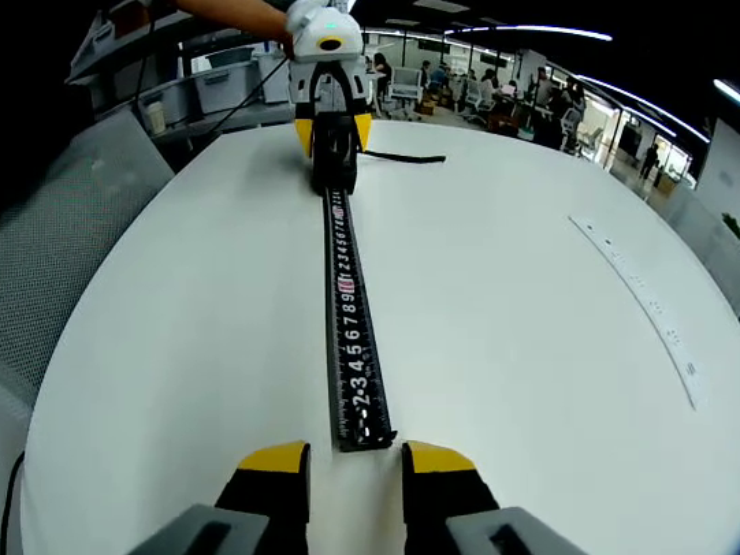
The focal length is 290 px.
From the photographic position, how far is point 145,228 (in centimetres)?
25.9

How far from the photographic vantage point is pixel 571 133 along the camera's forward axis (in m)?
3.772

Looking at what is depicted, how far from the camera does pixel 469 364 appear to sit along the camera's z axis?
158mm

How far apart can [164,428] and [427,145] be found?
53.2cm

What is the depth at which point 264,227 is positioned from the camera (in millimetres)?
252

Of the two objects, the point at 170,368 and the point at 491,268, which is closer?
the point at 170,368

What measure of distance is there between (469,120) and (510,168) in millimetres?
4869

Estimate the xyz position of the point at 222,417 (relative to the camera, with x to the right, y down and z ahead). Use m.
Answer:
(-0.077, 0.071, 0.124)

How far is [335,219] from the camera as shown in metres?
0.250

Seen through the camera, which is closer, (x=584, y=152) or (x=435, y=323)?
(x=435, y=323)

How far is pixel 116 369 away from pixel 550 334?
305 mm

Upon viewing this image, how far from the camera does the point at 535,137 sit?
3858 mm

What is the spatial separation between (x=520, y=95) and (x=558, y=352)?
577.6 centimetres

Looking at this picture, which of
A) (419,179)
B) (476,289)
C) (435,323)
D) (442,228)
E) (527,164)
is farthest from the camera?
(527,164)

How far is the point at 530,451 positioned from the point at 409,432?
0.228 feet

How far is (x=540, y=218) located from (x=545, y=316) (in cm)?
17.6

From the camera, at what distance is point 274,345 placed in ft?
0.525

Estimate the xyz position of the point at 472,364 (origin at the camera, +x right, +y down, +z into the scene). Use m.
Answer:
(0.061, 0.050, 0.158)

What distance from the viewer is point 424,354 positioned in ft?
0.530

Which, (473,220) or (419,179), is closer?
(473,220)

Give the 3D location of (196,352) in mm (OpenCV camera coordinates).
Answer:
(-107, 44, 151)

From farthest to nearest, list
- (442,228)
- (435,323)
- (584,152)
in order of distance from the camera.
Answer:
(584,152) > (442,228) > (435,323)

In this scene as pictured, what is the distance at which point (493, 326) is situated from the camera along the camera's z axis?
18.0cm
